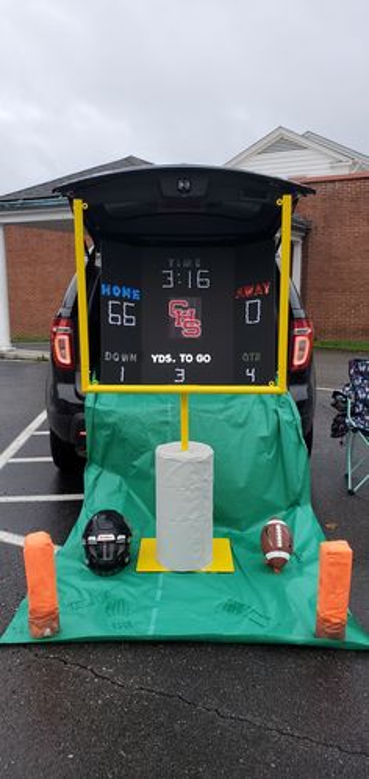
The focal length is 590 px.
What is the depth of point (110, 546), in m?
2.971
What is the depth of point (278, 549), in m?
3.045
